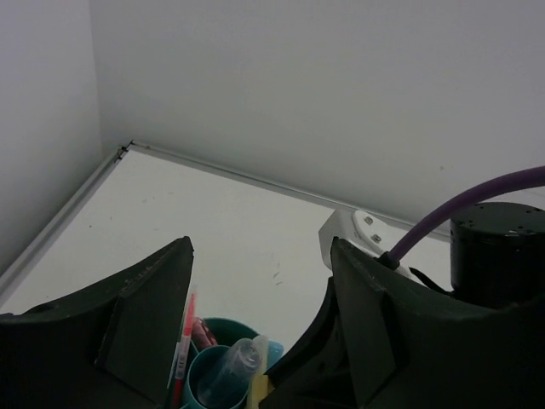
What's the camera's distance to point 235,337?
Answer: It's about 402 millimetres away.
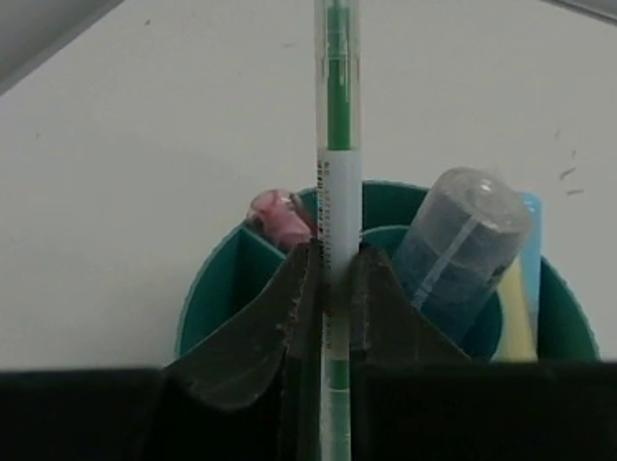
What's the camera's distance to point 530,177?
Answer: It's about 406 millimetres away.
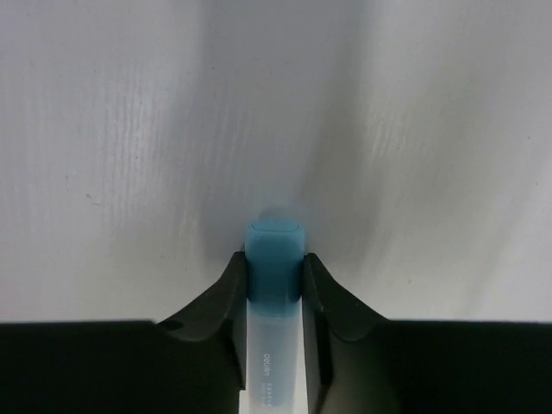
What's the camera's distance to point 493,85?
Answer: It's about 123 millimetres away.
